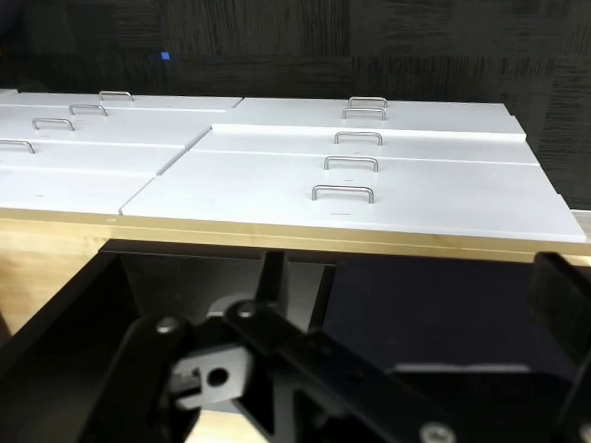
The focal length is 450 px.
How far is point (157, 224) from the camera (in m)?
0.75
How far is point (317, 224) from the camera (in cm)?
73.4
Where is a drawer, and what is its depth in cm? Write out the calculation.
Pixel: (401, 146)
Edge pixels: (203, 138), (531, 150)
Size in pixels = √((531 - 203)² + (150 - 138)²) = 328 px
True size ≈ 75.3 cm
Depth = focal length · true size / size in pixels = 450 · 75.3 / 328 = 103.3 cm
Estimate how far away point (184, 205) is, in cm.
79.1
